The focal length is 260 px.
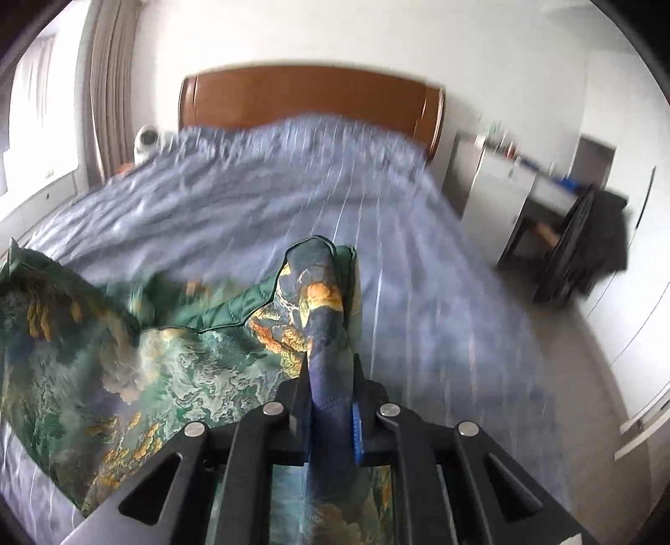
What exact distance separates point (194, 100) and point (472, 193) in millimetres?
1955

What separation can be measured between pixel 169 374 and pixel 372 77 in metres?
1.729

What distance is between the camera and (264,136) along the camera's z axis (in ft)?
3.886

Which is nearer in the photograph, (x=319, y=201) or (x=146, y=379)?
(x=146, y=379)

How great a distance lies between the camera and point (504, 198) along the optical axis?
1.229 metres

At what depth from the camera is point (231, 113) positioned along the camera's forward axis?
1335 mm

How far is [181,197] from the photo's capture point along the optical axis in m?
0.638

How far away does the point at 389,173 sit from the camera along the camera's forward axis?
101.7 centimetres

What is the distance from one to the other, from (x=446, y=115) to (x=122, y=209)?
1.862 meters

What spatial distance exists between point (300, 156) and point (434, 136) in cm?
91.4

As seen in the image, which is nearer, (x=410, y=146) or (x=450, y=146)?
(x=410, y=146)

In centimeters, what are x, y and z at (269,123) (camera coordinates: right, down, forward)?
(-38.9, -106.5, 137.0)

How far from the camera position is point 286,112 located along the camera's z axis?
1.327 meters

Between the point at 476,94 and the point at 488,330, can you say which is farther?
the point at 476,94

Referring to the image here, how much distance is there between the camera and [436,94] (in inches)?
46.12

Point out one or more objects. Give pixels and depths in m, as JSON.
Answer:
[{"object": "garment", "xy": [146, 356], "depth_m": 0.217}, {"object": "white cabinet", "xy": [502, 196], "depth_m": 1.224}]

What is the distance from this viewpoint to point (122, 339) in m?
0.228

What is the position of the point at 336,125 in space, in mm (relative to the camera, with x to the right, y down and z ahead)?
(30, -852, 1148)
